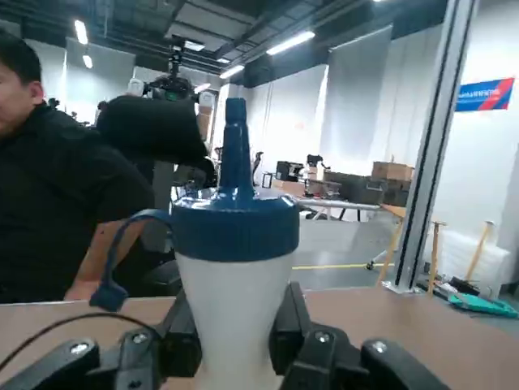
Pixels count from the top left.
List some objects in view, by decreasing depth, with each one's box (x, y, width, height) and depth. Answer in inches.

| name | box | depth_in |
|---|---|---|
| ceiling light | [220, 65, 25, 14] | 226.8 |
| ceiling light | [185, 41, 20, 10] | 220.6 |
| ceiling light | [83, 54, 10, 15] | 211.3 |
| ceiling light | [75, 20, 13, 25] | 206.5 |
| ceiling light | [267, 32, 48, 23] | 180.5 |
| blue red banner | [456, 78, 59, 33] | 117.0 |
| cardboard box | [371, 162, 43, 19] | 113.9 |
| cardboard box | [272, 179, 34, 18] | 94.6 |
| black office chair | [97, 96, 119, 201] | 40.8 |
| metal post | [385, 0, 94, 292] | 23.3 |

